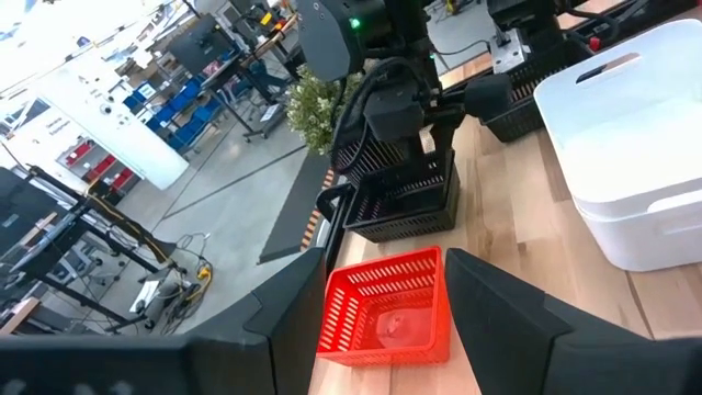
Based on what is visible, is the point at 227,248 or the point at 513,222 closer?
the point at 513,222

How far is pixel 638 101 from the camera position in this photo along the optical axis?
352 mm

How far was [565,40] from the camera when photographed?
1.728 feet

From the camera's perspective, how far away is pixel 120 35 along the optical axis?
4700mm

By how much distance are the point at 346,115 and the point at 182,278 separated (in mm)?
3185

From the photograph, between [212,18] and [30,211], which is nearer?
[30,211]

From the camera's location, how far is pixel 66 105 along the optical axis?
174.87 inches

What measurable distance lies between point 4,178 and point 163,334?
63.63 inches

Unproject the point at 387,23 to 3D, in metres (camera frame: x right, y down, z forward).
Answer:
(0.030, -0.159, 0.316)

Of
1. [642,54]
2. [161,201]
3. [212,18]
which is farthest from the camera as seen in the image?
[161,201]

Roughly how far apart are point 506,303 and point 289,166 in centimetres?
356.6

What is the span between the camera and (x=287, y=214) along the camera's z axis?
284.5 centimetres

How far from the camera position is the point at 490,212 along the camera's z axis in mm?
443

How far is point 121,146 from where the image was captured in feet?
15.866

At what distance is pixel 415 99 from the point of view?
0.319m

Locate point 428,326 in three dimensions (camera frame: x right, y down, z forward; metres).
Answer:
(0.081, 0.136, 0.386)

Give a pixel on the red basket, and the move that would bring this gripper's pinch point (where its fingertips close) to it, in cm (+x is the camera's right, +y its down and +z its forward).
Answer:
(389, 319), offset (3.3, 12.2, 31.3)

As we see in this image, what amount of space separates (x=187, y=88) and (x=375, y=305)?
5.371 m
